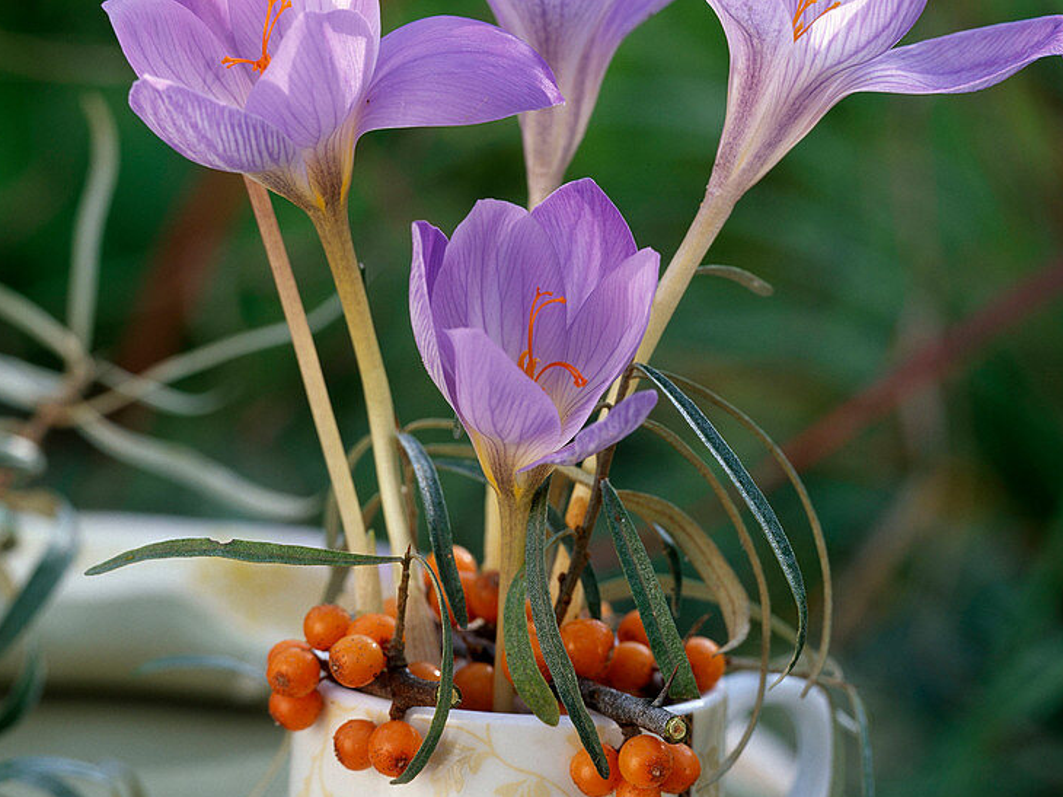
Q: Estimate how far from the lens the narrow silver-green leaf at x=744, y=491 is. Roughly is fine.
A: Approx. 13 inches
